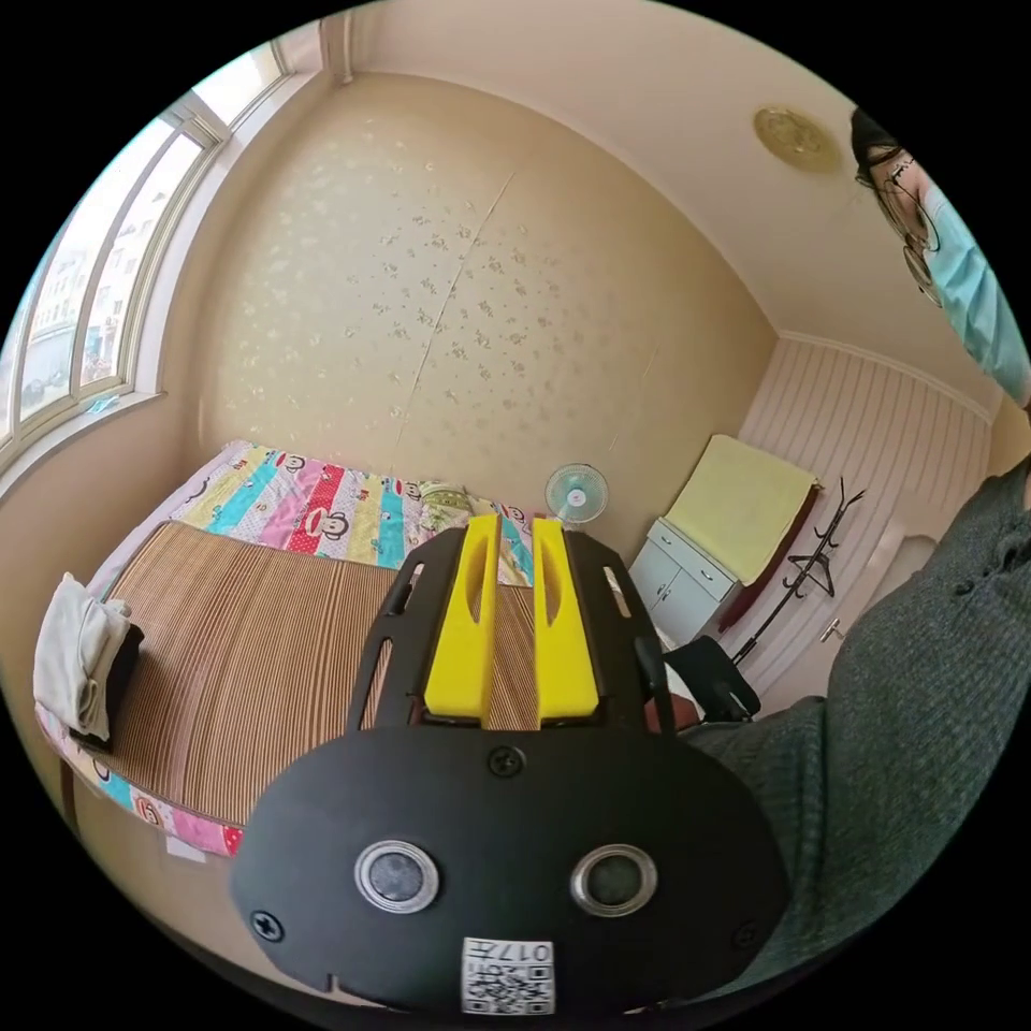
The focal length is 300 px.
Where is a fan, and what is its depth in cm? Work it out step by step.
Location: (575, 492)
Opposite edges: (548, 507), (604, 479)
Apparent size = sqrt((604 - 548)**2 + (507 - 479)**2) = 63 px
Physical size ~ 49.5 cm
Depth = focal length * physical size / apparent size = 300 * 49.5 / 63 = 235.7 cm
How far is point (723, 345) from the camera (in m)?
2.501
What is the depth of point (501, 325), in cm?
187.2
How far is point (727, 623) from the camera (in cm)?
270.2
